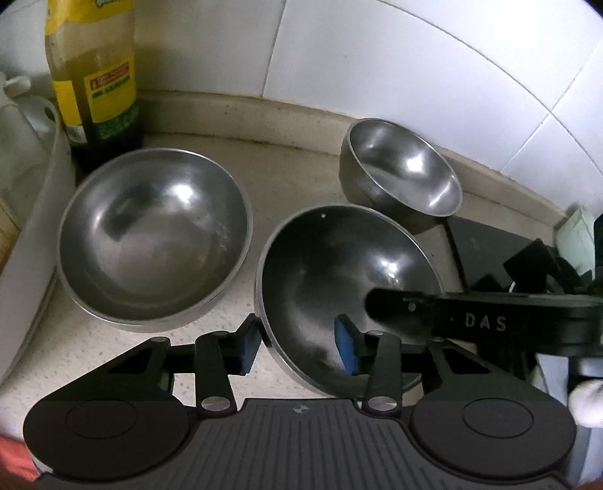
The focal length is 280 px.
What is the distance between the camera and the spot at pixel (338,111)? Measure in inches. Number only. 9.8
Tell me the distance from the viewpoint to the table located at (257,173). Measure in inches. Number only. 9.5
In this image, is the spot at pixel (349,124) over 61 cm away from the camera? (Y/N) N
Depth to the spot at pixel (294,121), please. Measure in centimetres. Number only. 24.3
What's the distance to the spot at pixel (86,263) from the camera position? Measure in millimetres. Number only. 124
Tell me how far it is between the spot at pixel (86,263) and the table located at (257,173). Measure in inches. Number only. 6.4
